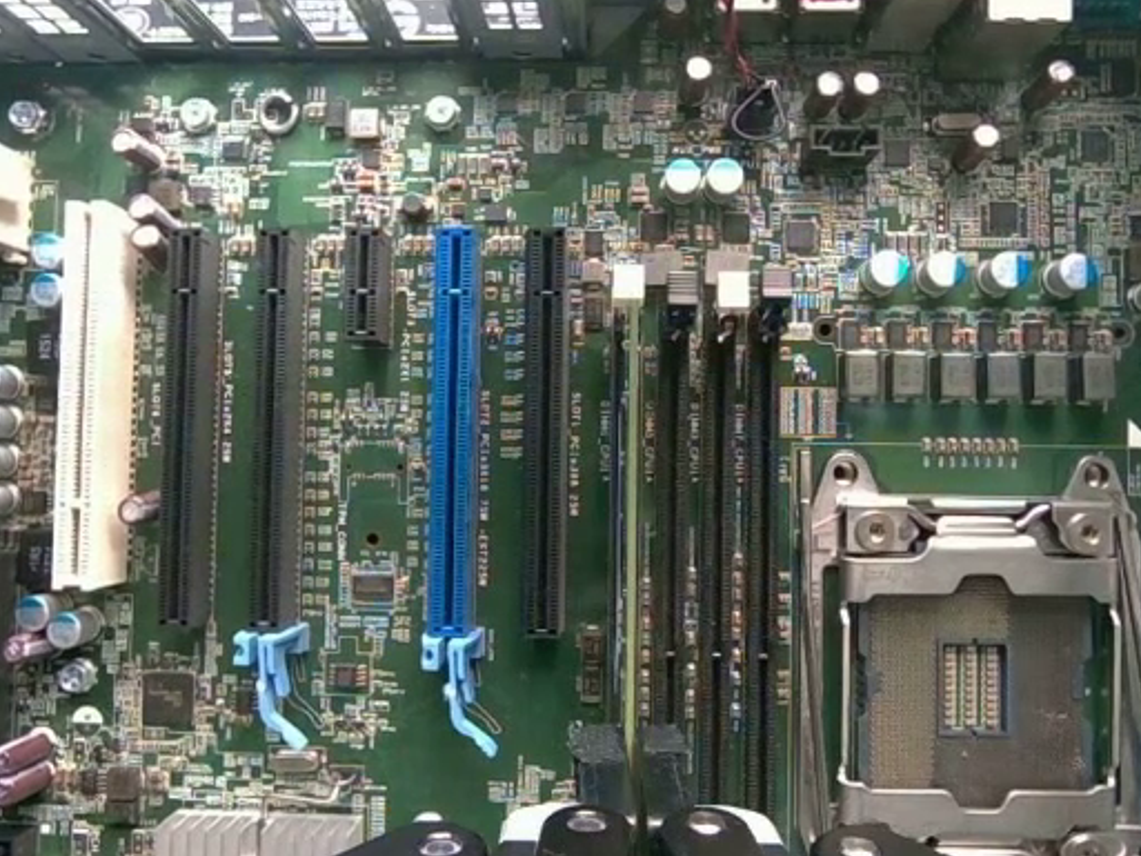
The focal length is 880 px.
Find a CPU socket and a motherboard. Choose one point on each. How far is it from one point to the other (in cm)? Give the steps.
CPU socket: pixel (973, 683), depth ≈ 19.6 cm
Motherboard: pixel (374, 481), depth ≈ 20.6 cm
Difference across the image ≈ 14.4 cm
Depth difference = 20.6 - 19.6 = 1.0 cm
Straight-line distance = √(difference across the image² + depth difference²) = √(14.4² + 1.0²) = 14.4 cm
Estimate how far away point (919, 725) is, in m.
0.196
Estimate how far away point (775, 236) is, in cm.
20.4
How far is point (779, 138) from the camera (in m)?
0.206
